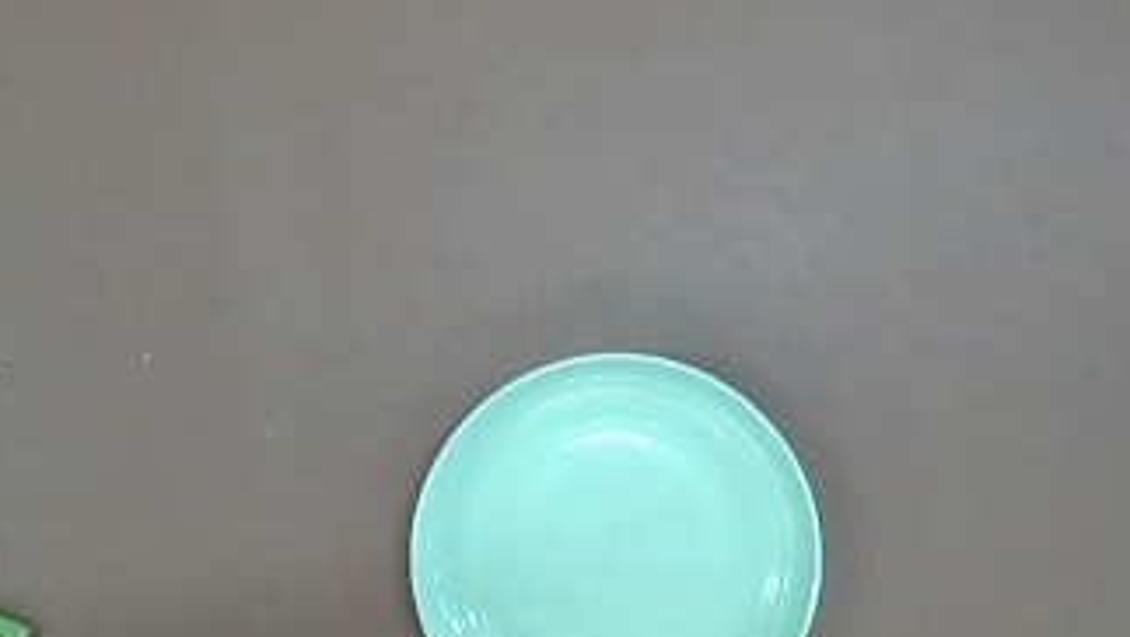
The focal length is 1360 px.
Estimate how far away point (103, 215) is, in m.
0.68
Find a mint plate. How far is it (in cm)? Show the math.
Location: (617, 551)
Edges: (411, 558), (820, 558)
Size in the image = 820 - 411 = 409 px
Physical size ≈ 19.8 cm
Distance = focal length · physical size / size in the image = 1360 · 19.8 / 409 = 65.8 cm
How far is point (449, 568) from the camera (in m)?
0.67
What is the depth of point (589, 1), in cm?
67.2
